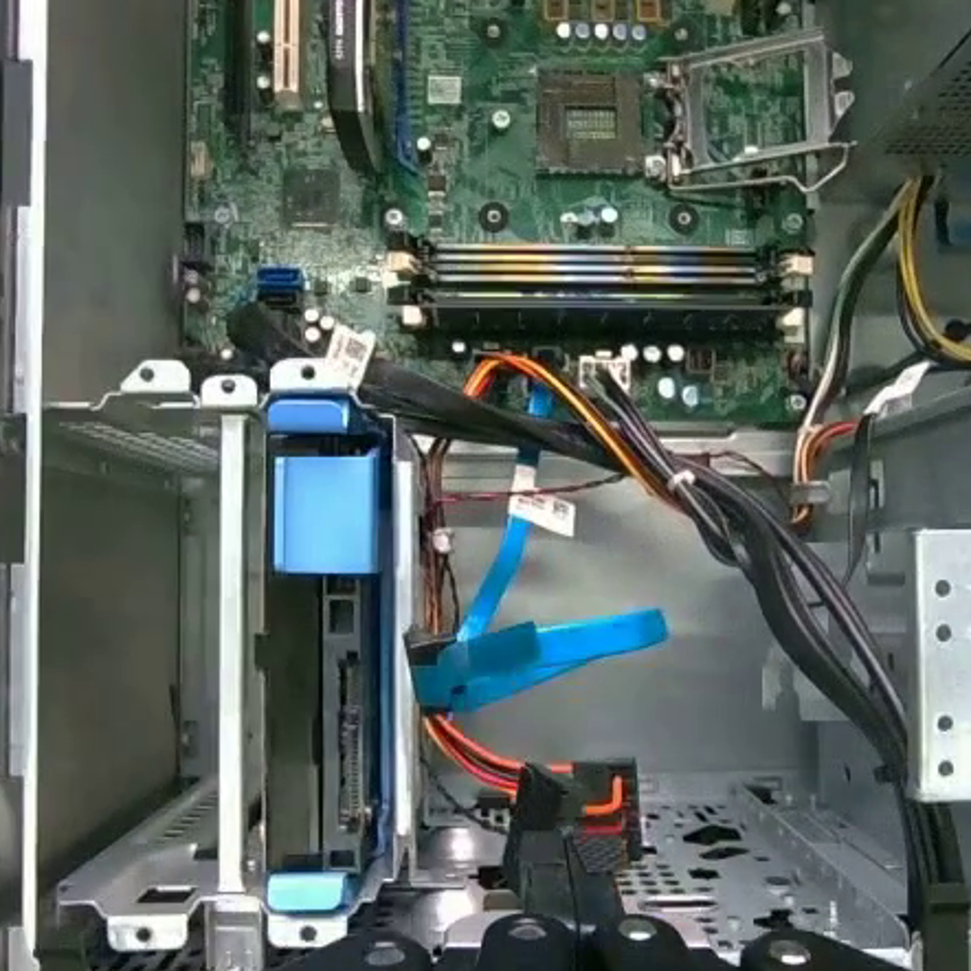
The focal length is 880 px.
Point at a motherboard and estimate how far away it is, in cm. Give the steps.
Pixel: (572, 185)
Edge pixels: (188, 189), (810, 214)
Apparent size = √((810 − 188)² + (214 − 189)²) = 623 px
True size ≈ 24.3 cm
Distance from the camera = focal length × true size / apparent size = 880 × 24.3 / 623 = 34.3 cm
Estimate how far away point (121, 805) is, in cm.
27.3
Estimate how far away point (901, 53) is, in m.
0.282
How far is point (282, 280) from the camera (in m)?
0.330
